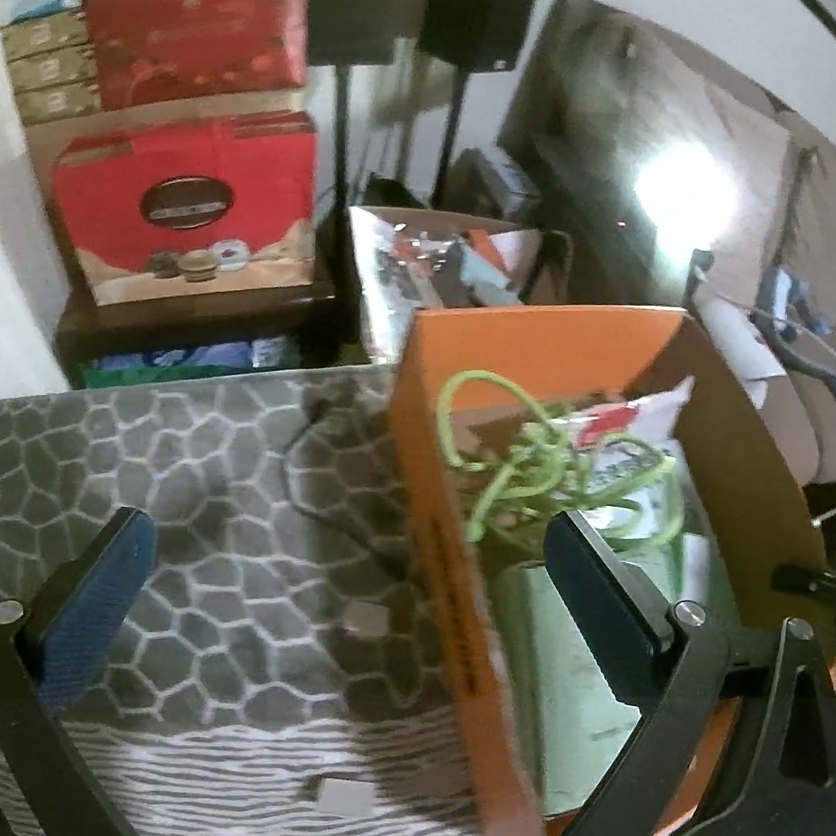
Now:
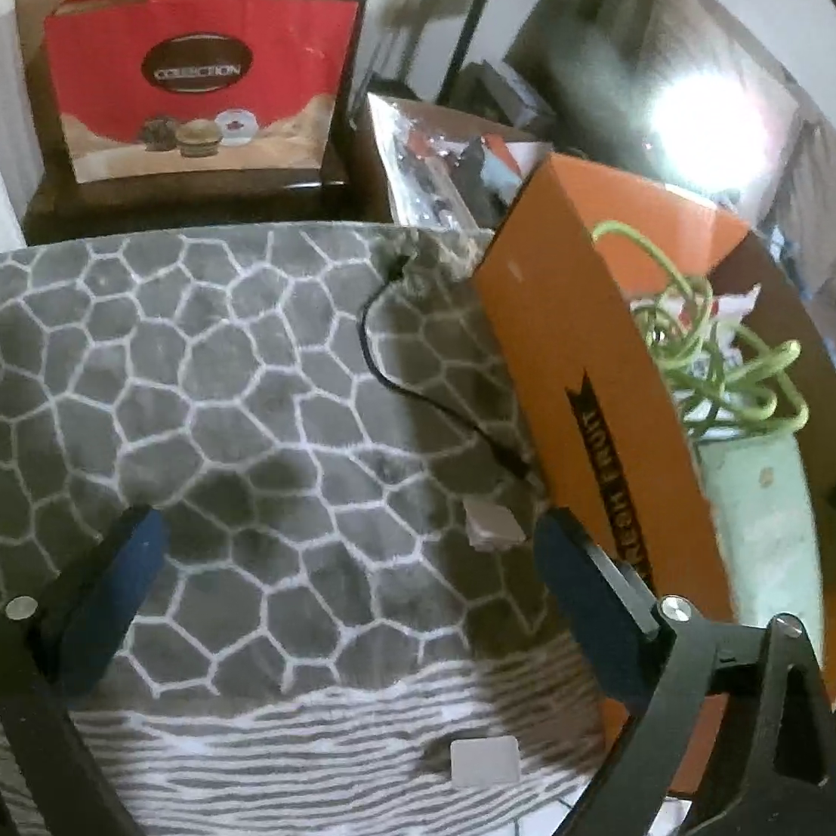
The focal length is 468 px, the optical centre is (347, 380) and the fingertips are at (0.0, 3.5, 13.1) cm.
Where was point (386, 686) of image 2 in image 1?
[279, 730]
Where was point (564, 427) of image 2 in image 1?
[431, 546]
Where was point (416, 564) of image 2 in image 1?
[308, 645]
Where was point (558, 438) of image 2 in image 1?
[430, 553]
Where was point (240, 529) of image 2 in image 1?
[183, 611]
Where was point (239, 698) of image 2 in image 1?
[174, 724]
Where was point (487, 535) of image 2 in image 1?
[358, 632]
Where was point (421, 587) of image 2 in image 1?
[311, 663]
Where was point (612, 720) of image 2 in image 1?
[485, 785]
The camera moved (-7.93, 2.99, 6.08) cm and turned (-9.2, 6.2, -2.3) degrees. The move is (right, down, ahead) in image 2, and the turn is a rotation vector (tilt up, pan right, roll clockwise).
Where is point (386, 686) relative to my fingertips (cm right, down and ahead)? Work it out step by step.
In image 1: (279, 730)
Lens distortion: too large to triangulate
Depth ≈ 15.1 cm
Right of the camera ≈ 1.5 cm
Down from the camera ≈ 11.7 cm
Offset = (right, down, depth) − fingertips = (1.5, 11.7, 15.1) − (0.0, 3.5, 13.1) = (1.5, 8.2, 2.0) cm
If I closed now, would that point be between the fingertips? no
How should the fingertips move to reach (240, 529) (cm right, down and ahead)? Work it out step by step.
In image 1: (183, 611)
Lens distortion: too large to triangulate
Depth ≈ 17.2 cm
Right of the camera ≈ -4.1 cm
Down from the camera ≈ 5.8 cm
Offset = (right, down, depth) − fingertips = (-4.1, 5.8, 17.2) − (0.0, 3.5, 13.1) = (-4.1, 2.3, 4.1) cm
If I closed now, would that point be between the fingertips? no
